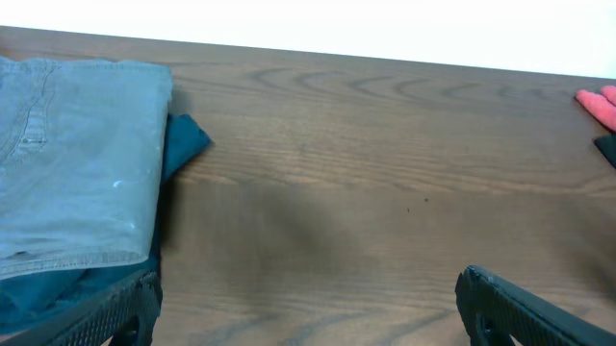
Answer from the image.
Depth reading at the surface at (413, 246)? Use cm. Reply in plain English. The scene depth at the surface at (413, 246) is 44.0 cm.
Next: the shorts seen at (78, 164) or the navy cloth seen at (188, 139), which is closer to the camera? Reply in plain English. Depth-wise, of the shorts seen at (78, 164) and the navy cloth seen at (188, 139), the nearer is the shorts.
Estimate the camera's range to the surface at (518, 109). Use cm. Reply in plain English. In camera coordinates, the surface at (518, 109) has a depth of 65.1 cm.
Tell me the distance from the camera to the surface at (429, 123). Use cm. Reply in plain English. The surface at (429, 123) is at a depth of 59.3 cm.
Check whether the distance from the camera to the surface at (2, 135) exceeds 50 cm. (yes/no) No
